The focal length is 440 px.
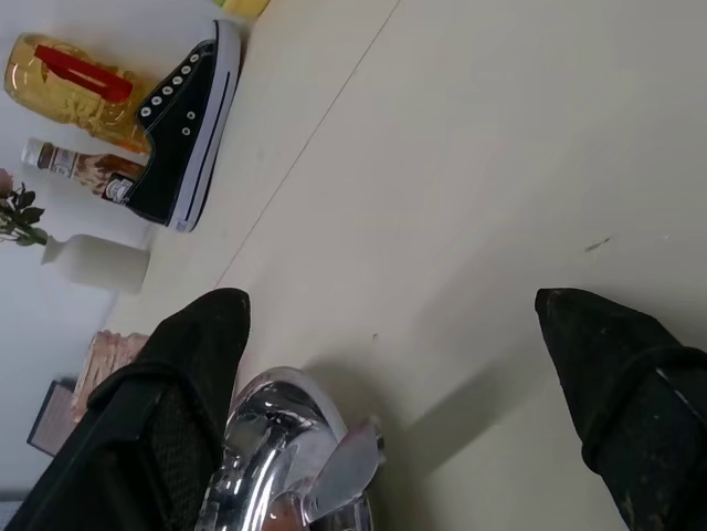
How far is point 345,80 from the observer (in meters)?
0.268

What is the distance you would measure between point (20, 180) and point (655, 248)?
2.768ft

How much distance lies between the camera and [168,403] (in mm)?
62

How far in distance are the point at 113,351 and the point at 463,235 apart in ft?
0.731

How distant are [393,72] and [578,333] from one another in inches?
7.10

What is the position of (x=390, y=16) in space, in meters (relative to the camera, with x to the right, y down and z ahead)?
(0.024, -0.143, 0.245)

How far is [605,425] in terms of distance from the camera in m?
0.072

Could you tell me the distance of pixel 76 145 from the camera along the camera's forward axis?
2.192ft

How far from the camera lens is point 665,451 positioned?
0.198 feet

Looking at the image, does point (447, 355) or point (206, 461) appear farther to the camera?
point (447, 355)

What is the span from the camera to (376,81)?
0.769 ft

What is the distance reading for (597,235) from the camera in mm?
108

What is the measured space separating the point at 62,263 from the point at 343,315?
62.6 cm

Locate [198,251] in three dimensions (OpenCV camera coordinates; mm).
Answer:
(-159, -15, 454)

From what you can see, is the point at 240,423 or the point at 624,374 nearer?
the point at 624,374

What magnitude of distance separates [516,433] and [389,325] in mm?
64

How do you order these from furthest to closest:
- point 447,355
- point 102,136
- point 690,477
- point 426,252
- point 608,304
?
1. point 102,136
2. point 426,252
3. point 447,355
4. point 608,304
5. point 690,477

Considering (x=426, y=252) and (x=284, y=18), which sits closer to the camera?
(x=426, y=252)

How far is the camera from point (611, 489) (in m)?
0.072

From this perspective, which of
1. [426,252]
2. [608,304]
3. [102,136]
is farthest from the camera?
[102,136]

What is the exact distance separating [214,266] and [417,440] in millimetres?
291

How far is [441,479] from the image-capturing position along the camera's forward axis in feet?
0.402

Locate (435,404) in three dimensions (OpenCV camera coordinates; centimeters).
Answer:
(2.7, 4.3, 13.3)
